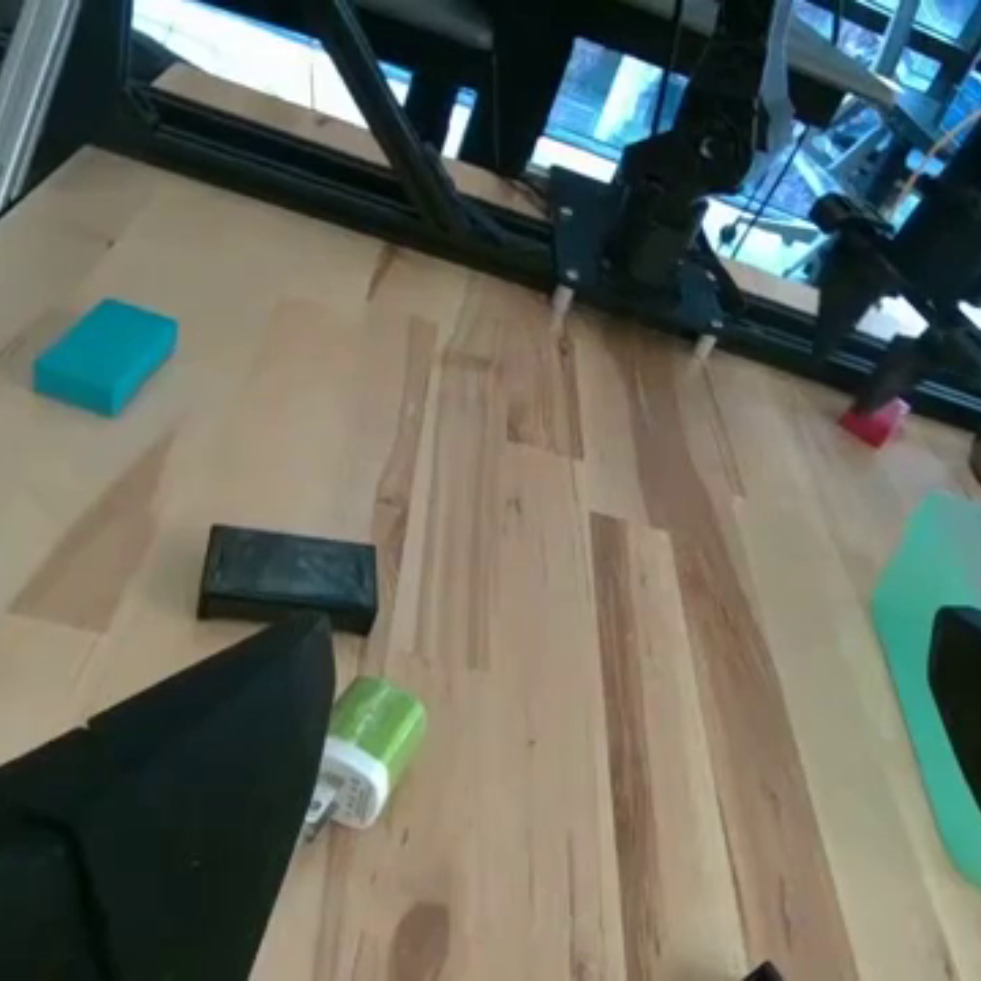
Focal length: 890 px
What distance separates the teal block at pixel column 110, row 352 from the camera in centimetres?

37.7 cm

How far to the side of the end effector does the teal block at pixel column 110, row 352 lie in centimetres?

Left 20.8 cm

